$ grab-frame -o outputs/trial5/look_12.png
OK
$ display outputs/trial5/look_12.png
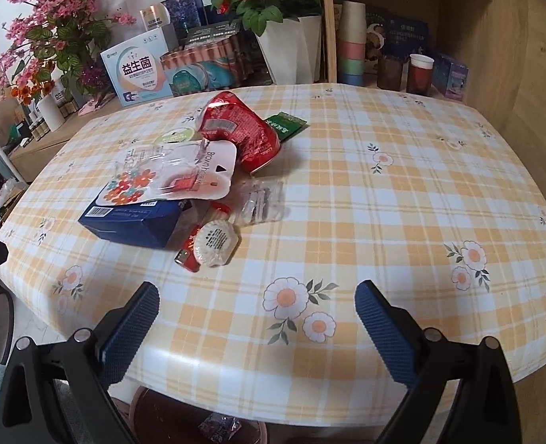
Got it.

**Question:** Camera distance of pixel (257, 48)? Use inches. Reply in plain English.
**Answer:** From where the picture was taken, pixel (257, 48) is about 24.9 in away.

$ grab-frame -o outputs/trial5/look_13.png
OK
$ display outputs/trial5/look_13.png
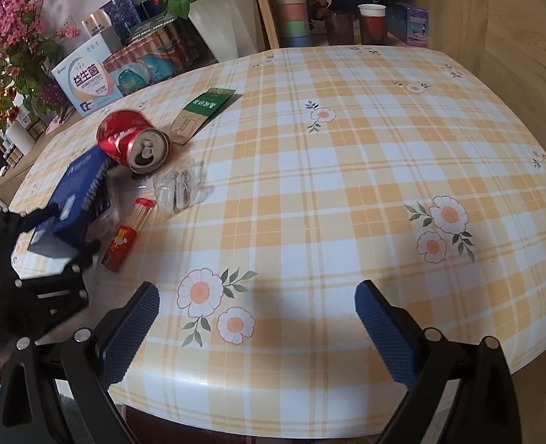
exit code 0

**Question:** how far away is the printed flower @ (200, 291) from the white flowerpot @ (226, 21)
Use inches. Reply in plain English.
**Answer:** As the crow flies, the white flowerpot @ (226, 21) to the printed flower @ (200, 291) is 20.7 in.

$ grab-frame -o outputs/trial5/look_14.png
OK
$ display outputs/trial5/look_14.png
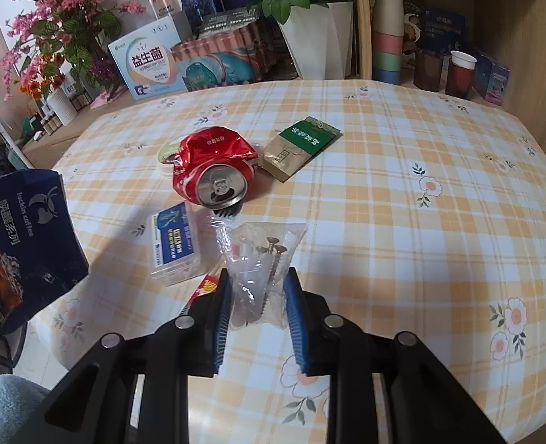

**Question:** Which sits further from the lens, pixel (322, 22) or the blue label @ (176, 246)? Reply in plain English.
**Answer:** In this photo, of the blue label @ (176, 246) and pixel (322, 22), the more distant one is pixel (322, 22).

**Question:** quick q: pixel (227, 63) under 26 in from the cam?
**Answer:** Yes.

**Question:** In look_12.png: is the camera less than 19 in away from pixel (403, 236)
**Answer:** Yes.

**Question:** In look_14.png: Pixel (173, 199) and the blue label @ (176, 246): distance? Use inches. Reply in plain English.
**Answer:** From pixel (173, 199) to the blue label @ (176, 246) it is 3.9 in.

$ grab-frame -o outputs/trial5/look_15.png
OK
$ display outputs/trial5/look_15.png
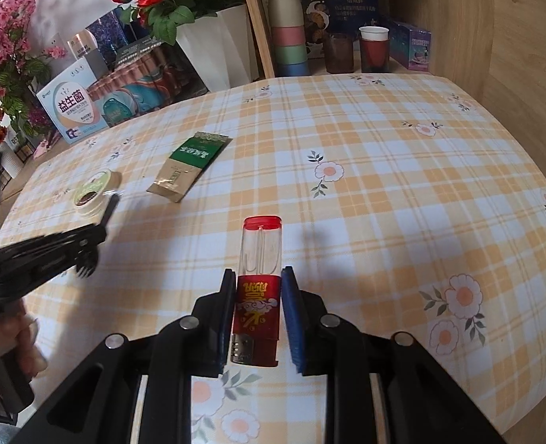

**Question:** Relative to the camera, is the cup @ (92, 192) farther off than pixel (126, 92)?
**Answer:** No.

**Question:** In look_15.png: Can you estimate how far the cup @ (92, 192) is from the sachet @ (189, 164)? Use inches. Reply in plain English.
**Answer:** Taking depth into account, the sachet @ (189, 164) and the cup @ (92, 192) are 6.3 in apart.

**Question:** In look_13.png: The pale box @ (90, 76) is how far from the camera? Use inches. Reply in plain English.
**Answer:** The distance from the camera to the pale box @ (90, 76) comes out to 19.7 in.

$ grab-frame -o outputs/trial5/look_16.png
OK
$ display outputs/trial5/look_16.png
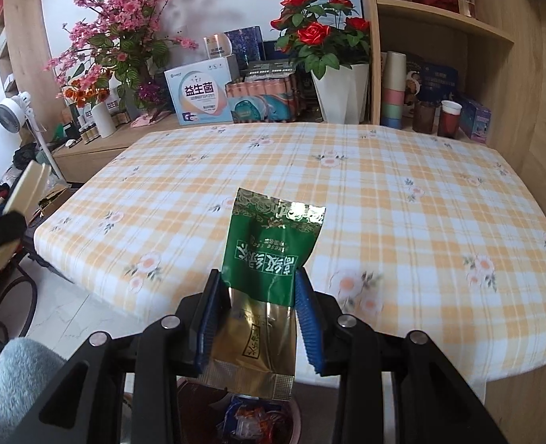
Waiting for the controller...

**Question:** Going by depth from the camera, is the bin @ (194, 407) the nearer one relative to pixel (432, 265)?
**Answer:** No.

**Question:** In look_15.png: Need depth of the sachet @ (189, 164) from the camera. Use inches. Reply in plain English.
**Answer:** The sachet @ (189, 164) is at a depth of 11.0 in.

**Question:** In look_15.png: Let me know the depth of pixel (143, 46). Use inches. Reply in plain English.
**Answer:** The photo places pixel (143, 46) at a depth of 18.3 in.

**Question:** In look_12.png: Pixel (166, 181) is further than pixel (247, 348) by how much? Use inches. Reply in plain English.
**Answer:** Pixel (166, 181) sits deeper in the scene than pixel (247, 348), by 2.6 in.

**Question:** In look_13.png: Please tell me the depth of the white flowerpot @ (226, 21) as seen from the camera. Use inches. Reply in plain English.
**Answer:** The distance from the camera to the white flowerpot @ (226, 21) comes out to 15.1 in.

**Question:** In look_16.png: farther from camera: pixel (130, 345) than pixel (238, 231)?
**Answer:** No.

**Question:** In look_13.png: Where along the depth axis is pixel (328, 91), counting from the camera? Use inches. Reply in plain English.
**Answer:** The distance from the camera to pixel (328, 91) comes out to 11.7 in.

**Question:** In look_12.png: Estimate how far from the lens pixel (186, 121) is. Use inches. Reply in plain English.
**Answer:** The estimated depth of pixel (186, 121) from the camera is 17.4 in.

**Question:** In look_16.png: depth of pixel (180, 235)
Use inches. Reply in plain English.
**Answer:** The distance from the camera to pixel (180, 235) comes out to 14.1 in.

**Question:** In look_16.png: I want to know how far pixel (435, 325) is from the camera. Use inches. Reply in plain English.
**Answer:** The z-distance from the camera to pixel (435, 325) is 8.1 in.

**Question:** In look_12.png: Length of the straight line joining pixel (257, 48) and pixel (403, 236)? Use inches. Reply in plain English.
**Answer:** Pixel (257, 48) and pixel (403, 236) sit about 28.1 in from each other.

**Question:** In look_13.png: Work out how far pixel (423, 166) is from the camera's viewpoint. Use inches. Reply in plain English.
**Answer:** Along the camera's viewing axis, pixel (423, 166) is 7.9 in out.

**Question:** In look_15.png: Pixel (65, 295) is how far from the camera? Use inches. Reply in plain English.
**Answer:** The depth of pixel (65, 295) is 8.0 in.

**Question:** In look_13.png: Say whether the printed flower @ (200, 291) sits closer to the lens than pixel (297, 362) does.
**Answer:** No.

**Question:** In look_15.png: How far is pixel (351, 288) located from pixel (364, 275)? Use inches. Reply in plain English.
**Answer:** Going straight from pixel (351, 288) to pixel (364, 275) covers 0.6 in.

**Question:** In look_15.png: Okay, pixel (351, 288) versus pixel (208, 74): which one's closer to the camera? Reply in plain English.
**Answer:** Of the two, pixel (351, 288) and pixel (208, 74), the one nearest the camera is pixel (351, 288).

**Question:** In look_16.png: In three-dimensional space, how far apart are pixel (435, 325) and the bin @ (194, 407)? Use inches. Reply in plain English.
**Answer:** A straight line from pixel (435, 325) to the bin @ (194, 407) would be 20.2 in long.

